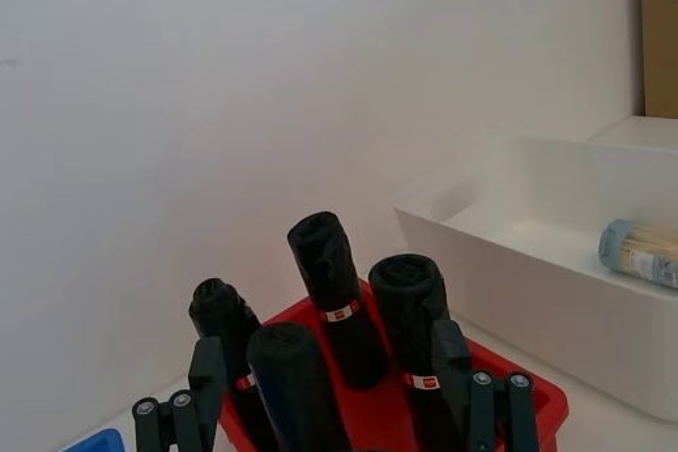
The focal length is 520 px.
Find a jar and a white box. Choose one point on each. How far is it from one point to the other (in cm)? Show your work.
Jar: at (660, 258), depth ≈ 44.4 cm
White box: at (512, 285), depth ≈ 40.5 cm
Offset across the image ≈ 14.6 cm
Depth offset = 44.4 - 40.5 = 3.9 cm
Distance = sqrt(offset across the image^2 + depth offset^2) = sqrt(14.6^2 + 3.9^2) = 15.1 cm
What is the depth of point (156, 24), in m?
0.47
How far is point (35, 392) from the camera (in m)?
0.47
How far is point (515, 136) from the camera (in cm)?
58.1
